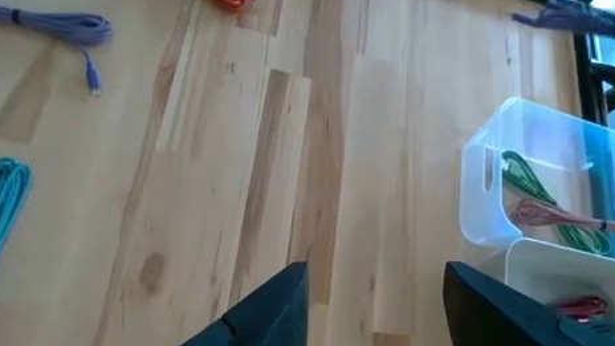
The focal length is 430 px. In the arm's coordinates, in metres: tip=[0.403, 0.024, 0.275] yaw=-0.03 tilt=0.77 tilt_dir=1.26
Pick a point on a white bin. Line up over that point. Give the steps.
White bin: at (553, 272)
Going straight down, the gripper lands at: (265, 344)
Gap right in the image ≈ 0.289 m
Gap up in the image ≈ 0.077 m
Image right, in the arm's axes = (cos(yaw), sin(yaw)) = (cos(-0.03), sin(-0.03)) = (1.000, -0.030)
Image up, in the arm's axes = (-sin(yaw), cos(yaw)) = (0.030, 1.000)
Move = gap right × image right + gap up × image up = 0.289 × (1.000, -0.030) + 0.077 × (0.030, 1.000) = (0.291, 0.068) m
Target = tip + move = (0.403, 0.024) + (0.291, 0.068) = (0.694, 0.092) m
Distance to move = √(0.291² + 0.068²) = 0.299 m
Lined up already (within 0.02 m)? 0.299 ≥ 0.02, so no
